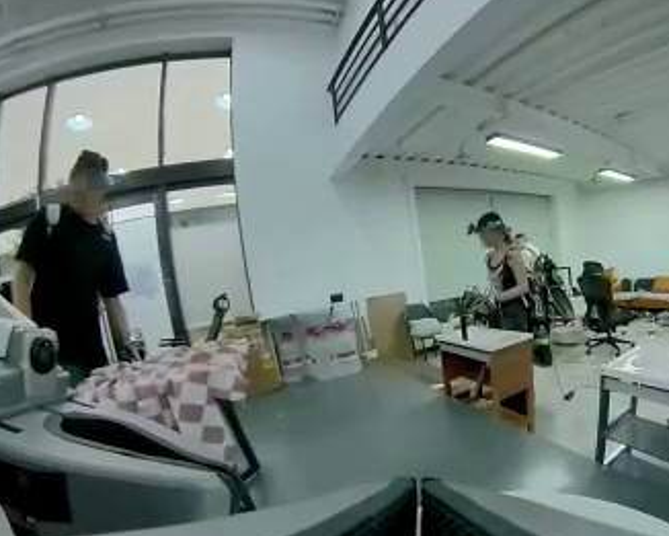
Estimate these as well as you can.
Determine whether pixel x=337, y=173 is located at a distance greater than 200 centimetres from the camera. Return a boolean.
true

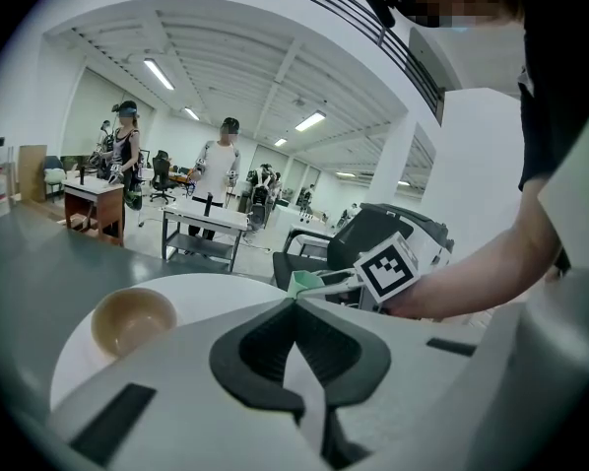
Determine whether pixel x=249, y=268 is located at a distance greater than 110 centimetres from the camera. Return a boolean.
true

